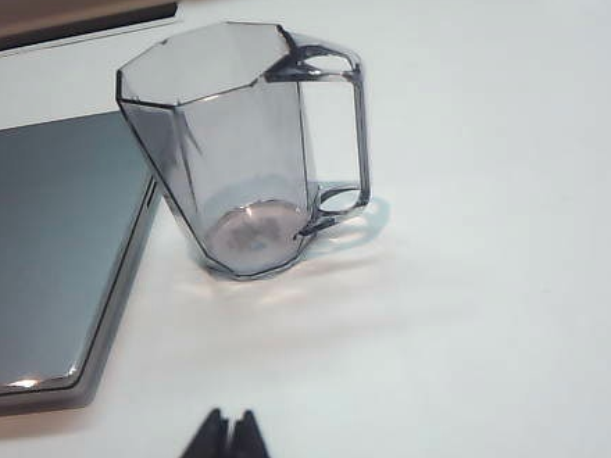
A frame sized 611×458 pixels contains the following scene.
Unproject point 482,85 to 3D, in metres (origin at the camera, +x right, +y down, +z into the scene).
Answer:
(0.115, -0.093, 0.408)

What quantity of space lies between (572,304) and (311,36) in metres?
0.340

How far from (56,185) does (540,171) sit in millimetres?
274

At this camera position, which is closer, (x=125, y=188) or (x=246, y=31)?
(x=246, y=31)

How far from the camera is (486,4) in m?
0.504

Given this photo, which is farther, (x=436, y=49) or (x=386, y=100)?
(x=436, y=49)

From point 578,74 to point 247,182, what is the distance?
245mm

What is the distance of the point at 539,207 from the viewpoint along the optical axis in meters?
0.308

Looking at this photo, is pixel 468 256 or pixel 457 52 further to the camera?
pixel 457 52

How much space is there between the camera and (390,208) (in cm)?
32.9

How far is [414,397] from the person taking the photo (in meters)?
0.241

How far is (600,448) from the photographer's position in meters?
0.214

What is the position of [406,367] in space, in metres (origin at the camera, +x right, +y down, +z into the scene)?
(0.039, 0.054, 0.252)

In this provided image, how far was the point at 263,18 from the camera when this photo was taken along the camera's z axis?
578mm

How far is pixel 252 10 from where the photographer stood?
60.1cm

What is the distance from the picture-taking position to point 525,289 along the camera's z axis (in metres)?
0.271

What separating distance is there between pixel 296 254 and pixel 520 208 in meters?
0.111

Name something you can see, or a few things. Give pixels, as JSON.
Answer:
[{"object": "water cup", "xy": [245, 157]}]
